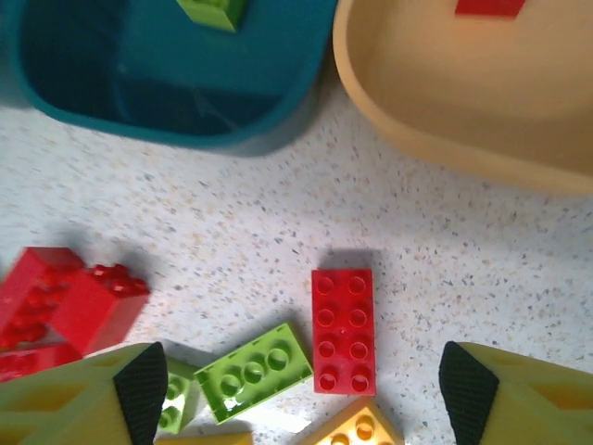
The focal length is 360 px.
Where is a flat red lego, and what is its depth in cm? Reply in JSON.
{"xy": [343, 329], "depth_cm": 18.5}
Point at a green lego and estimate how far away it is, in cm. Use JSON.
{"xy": [252, 369], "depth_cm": 20.3}
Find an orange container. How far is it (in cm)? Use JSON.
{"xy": [463, 111], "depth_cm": 19.6}
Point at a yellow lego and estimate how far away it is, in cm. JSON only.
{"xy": [357, 427], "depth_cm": 17.7}
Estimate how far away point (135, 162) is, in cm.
23.8
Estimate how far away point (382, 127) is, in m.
0.143
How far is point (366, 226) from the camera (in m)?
0.206
